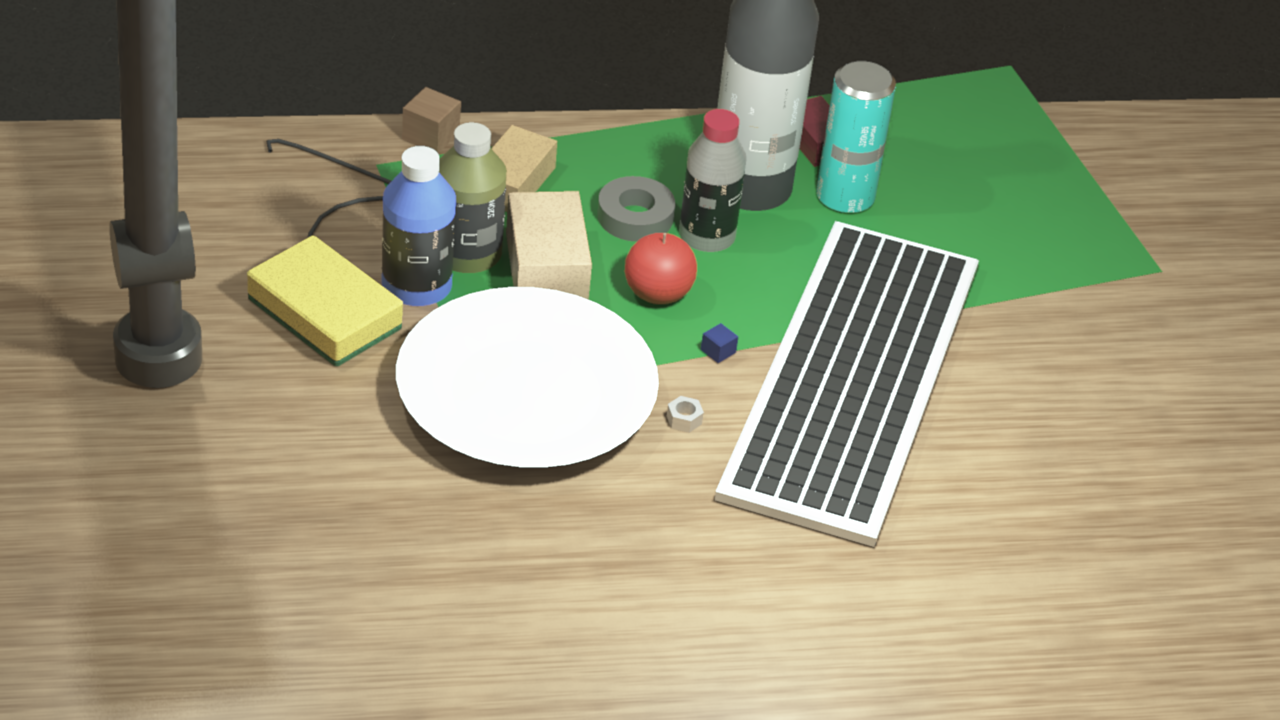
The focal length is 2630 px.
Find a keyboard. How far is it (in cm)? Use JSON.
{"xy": [849, 384], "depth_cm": 215.3}
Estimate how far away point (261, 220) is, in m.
2.271
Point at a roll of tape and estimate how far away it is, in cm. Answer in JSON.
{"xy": [635, 196], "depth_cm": 231.9}
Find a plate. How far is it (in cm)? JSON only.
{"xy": [527, 377], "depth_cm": 214.7}
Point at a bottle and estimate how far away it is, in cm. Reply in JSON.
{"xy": [475, 198], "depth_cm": 218.7}
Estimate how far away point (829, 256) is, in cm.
227.5
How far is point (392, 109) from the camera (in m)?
3.657
